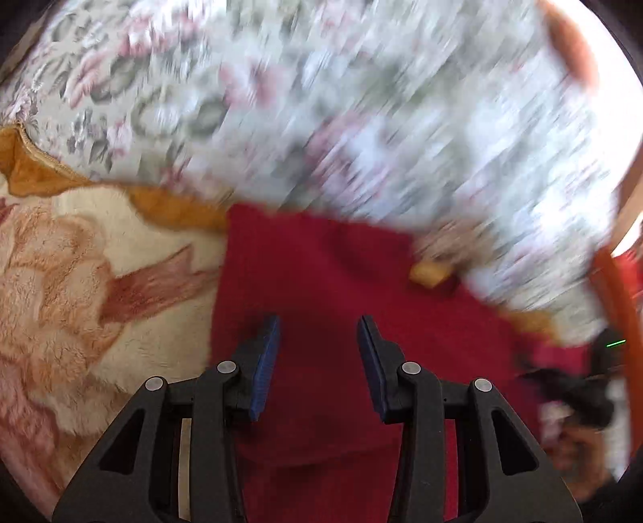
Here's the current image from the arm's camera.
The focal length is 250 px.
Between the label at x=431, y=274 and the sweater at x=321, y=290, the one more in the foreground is the sweater.
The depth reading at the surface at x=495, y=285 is 12.6 inches.
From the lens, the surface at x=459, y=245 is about 10.6 inches away.
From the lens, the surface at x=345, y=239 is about 8.7 inches away.
